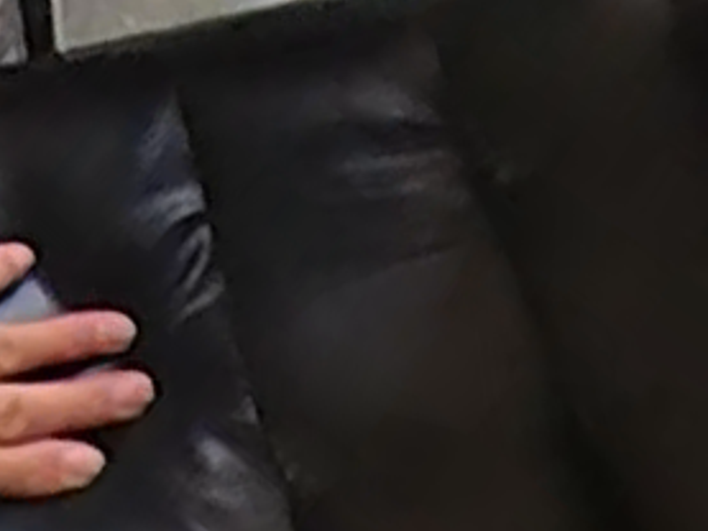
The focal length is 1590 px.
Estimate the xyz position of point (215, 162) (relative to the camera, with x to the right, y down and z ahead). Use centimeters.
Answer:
(-5.2, -3.9, 60.7)

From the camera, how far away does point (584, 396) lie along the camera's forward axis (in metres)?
0.555

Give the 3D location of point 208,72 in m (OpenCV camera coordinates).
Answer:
(-0.057, -0.076, 0.632)

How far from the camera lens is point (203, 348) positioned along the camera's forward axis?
571 mm

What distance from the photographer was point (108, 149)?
0.612 metres

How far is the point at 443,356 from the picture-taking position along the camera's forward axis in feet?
1.863

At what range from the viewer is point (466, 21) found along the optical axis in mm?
647

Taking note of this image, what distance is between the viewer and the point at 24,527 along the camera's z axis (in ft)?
1.752

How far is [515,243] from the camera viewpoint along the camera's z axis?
58.5 cm

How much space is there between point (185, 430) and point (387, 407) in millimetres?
70

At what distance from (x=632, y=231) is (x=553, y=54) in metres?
0.086

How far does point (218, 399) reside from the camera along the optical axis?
1.831 feet

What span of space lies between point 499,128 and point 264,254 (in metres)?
0.102

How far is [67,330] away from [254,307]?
0.216 feet

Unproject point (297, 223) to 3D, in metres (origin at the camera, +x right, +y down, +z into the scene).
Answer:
(-0.021, -0.016, 0.595)

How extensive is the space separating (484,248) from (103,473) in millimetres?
157

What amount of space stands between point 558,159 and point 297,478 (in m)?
0.156

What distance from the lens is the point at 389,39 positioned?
642mm
